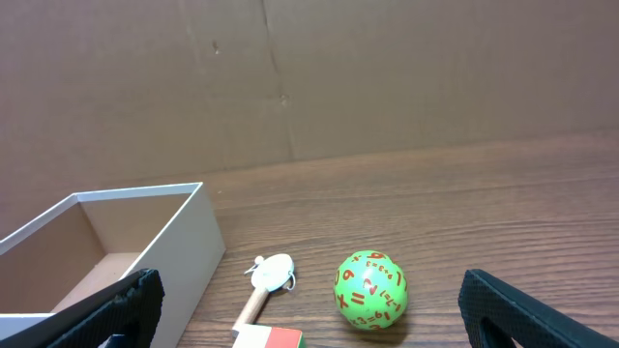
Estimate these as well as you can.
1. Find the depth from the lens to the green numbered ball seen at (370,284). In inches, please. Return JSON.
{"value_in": 10.0}
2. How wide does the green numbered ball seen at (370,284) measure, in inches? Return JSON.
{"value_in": 2.4}
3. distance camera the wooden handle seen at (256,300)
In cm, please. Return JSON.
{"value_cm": 31.7}
